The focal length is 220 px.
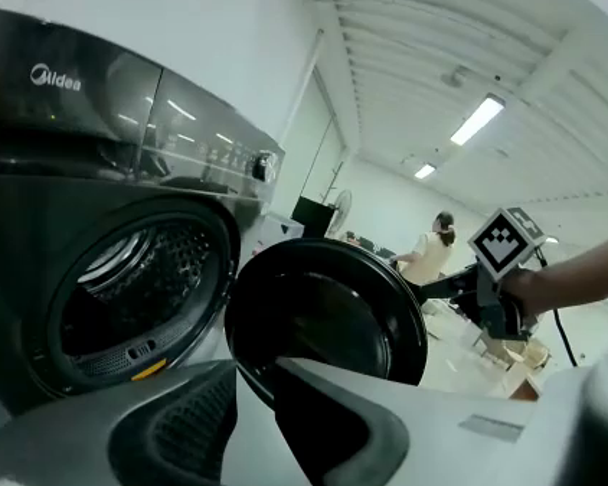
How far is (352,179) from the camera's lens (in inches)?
236.73

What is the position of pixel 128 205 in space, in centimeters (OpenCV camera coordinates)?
(-19.5, -4.6, 19.5)

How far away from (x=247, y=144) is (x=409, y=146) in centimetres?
481.8

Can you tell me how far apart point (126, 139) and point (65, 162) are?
6.5 cm

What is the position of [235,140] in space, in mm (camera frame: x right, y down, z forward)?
(-104, -166, 320)

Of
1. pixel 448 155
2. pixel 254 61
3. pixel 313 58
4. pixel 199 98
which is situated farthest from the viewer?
pixel 448 155

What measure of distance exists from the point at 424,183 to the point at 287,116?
503.0cm

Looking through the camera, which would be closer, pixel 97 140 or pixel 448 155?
pixel 97 140

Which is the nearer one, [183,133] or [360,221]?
[183,133]

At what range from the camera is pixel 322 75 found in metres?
2.476

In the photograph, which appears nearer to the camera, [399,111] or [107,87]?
[107,87]

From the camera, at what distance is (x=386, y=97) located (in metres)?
2.931

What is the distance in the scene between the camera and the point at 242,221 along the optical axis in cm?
45.2

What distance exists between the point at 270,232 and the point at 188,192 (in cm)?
132.5

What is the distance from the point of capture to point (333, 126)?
149.34 inches

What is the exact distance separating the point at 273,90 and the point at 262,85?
0.152m

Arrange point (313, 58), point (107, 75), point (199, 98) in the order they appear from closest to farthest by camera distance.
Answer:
point (107, 75) < point (199, 98) < point (313, 58)

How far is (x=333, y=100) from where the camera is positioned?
10.353 feet

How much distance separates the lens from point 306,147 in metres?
3.049

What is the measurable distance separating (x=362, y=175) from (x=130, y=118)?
630.7 cm

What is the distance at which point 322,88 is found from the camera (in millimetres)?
2680

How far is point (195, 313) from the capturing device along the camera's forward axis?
0.490 meters

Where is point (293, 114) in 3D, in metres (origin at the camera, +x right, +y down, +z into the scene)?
(-0.065, -1.210, 1.909)
